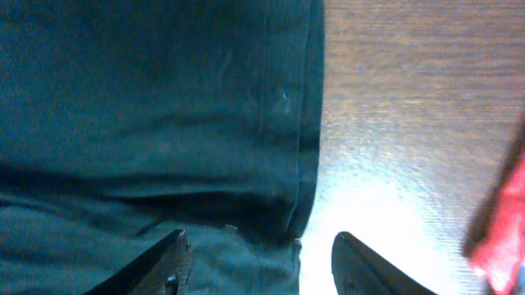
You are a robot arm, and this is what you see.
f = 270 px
1. Which side, right or left, should the arm veer to deliberately nudge the black garment at 161,91?
left
2. If the robot shifts sideways to the camera's right, does it go away from or toward the red garment at 496,261?
toward
